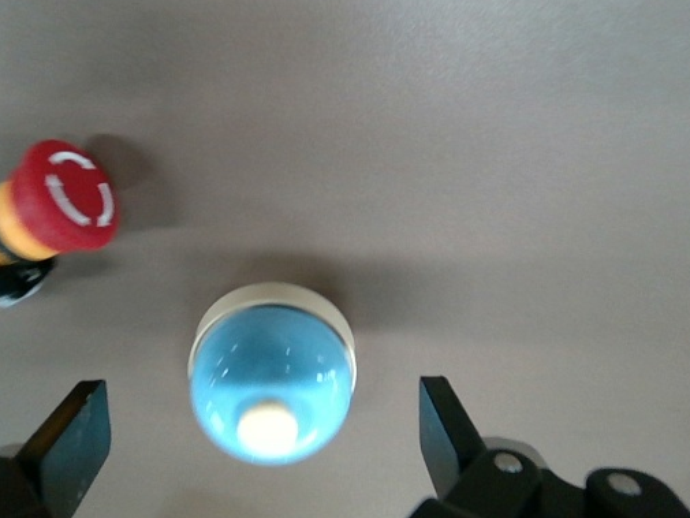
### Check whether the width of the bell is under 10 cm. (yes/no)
Yes

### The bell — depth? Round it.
About 17 cm

